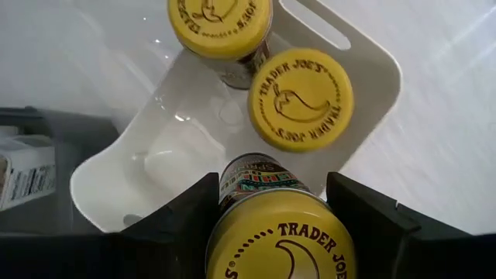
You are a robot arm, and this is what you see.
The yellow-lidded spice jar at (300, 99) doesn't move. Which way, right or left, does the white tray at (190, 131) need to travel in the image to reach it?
right
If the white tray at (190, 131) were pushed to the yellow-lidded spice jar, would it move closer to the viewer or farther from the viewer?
closer
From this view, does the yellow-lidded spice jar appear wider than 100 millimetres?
No
